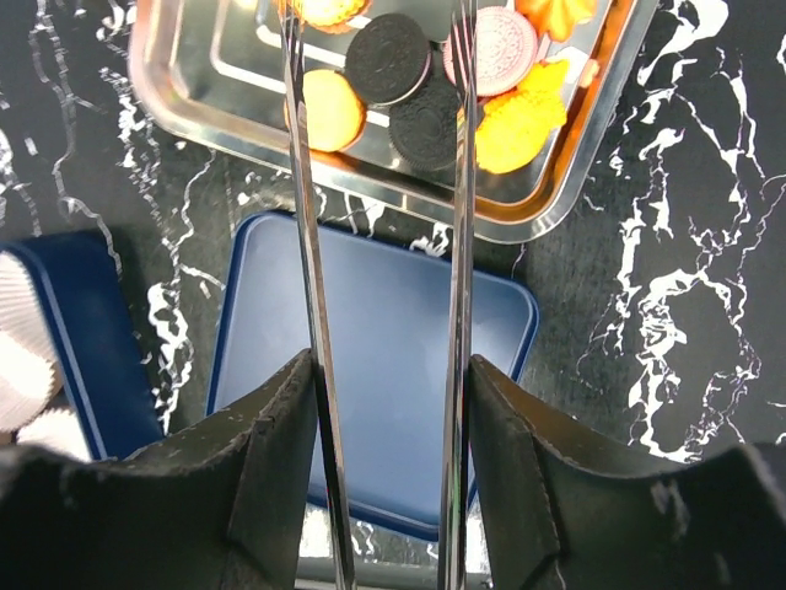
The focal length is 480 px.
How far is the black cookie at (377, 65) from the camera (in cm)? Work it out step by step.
True span ~ 4.3 cm
Edge pixels: (351, 83), (424, 35)
Span in the image = sqrt((424 - 351)**2 + (83 - 35)**2) = 87 px
Depth = focal length * true span / span in the image = 480 * 4.3 / 87 = 23.7 cm
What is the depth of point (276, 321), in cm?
30.6
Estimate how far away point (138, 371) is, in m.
0.324
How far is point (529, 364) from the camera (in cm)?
29.0
